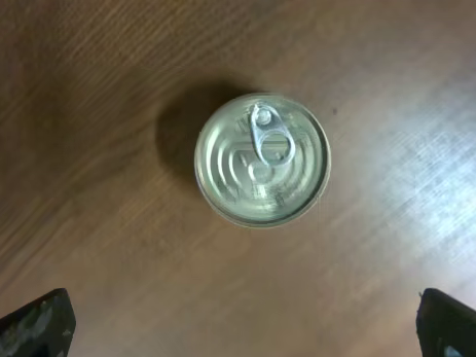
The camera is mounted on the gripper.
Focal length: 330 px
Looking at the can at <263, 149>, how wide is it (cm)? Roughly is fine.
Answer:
8 cm
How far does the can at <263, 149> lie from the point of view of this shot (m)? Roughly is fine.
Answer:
0.19 m
